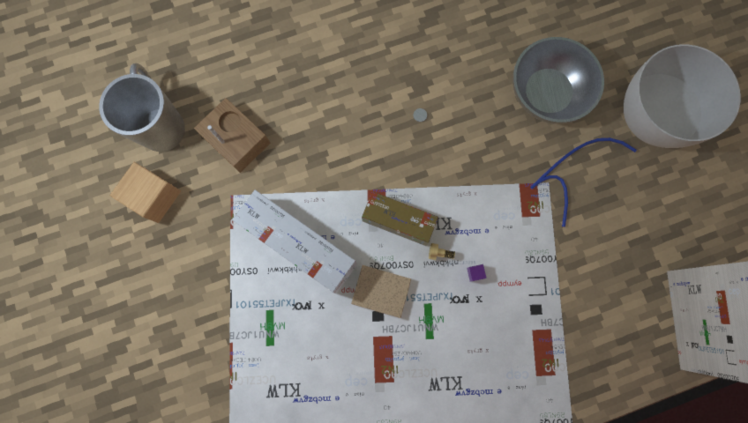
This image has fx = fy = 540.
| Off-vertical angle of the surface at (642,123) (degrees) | 4 degrees |
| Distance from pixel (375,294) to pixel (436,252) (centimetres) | 10 centimetres |
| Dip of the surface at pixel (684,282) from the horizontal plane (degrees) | 90 degrees |
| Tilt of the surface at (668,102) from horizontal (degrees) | 0 degrees |
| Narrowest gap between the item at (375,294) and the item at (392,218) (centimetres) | 5 centimetres |
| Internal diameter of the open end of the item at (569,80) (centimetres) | 12 centimetres |
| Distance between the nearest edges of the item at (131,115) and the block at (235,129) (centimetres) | 2 centimetres |
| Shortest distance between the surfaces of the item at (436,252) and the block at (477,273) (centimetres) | 2 centimetres |
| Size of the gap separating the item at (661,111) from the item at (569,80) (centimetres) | 4 centimetres |
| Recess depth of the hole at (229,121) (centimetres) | 1 centimetre |
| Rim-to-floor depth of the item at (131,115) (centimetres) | 10 centimetres |
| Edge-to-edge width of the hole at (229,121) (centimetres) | 3 centimetres |
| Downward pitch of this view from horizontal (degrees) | 80 degrees |
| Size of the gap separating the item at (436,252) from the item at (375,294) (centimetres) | 4 centimetres |
